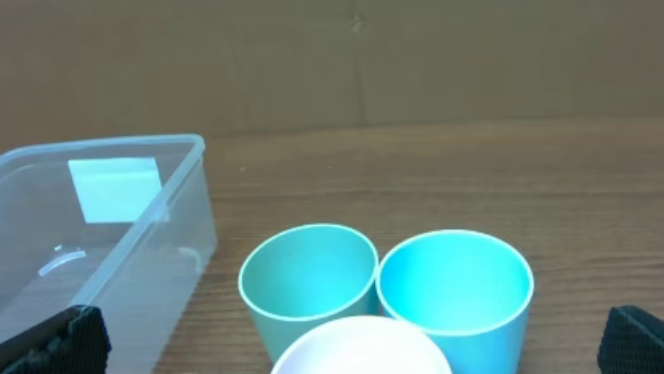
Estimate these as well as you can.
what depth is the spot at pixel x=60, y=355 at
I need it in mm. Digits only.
85
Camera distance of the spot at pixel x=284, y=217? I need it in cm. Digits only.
49.0
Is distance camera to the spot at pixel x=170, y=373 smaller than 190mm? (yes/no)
no
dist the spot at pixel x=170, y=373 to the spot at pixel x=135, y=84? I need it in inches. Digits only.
16.8
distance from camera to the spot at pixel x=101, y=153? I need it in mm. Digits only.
441
